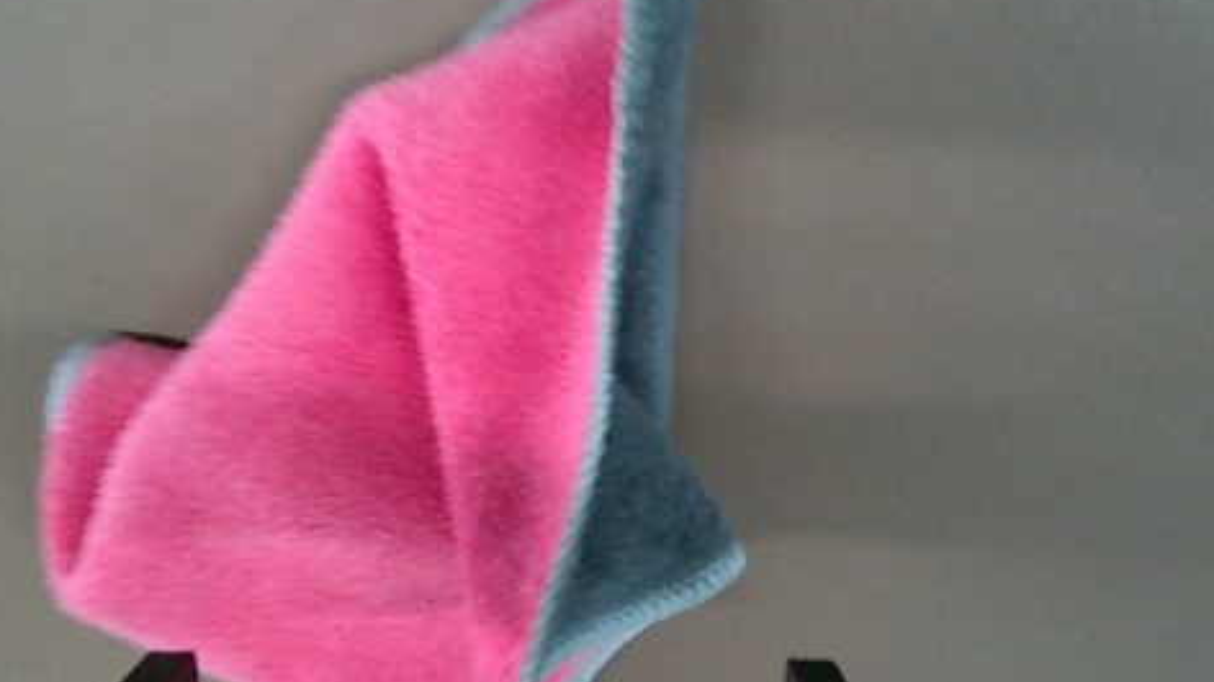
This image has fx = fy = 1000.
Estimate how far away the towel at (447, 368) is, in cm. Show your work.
Physical size ≈ 11.6 cm
Opposite edges: (293, 196), (667, 615)
Size in pixels = √((667 - 293)² + (615 - 196)²) = 562 px
Depth = focal length × physical size / size in pixels = 1000 × 11.6 / 562 = 20.6 cm
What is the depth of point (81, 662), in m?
0.267
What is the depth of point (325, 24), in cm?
19.8
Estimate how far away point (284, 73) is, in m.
0.202
